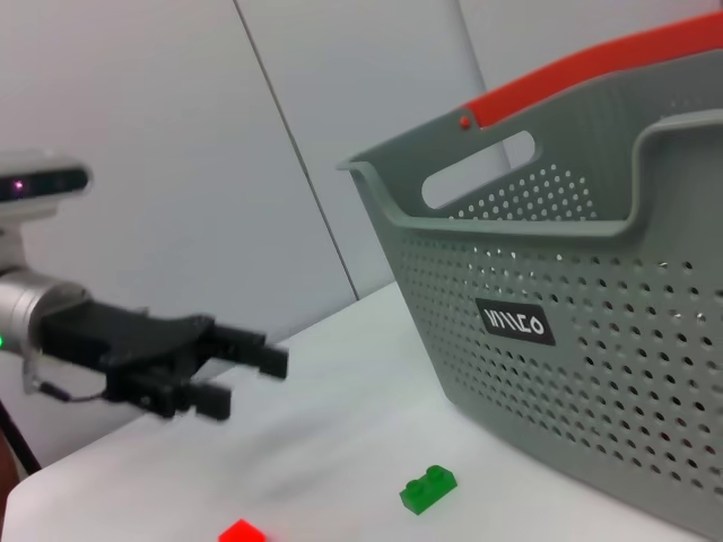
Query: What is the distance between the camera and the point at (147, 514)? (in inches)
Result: 21.0 in, roughly.
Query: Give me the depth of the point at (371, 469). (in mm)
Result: I'd say 471 mm.
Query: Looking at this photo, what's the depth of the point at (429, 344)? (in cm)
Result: Close to 47.1 cm.
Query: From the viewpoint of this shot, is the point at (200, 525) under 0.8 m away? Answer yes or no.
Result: yes
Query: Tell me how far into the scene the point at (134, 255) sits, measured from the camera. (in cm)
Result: 73.6 cm from the camera.
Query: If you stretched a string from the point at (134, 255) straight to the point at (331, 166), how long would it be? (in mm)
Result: My estimate is 240 mm.
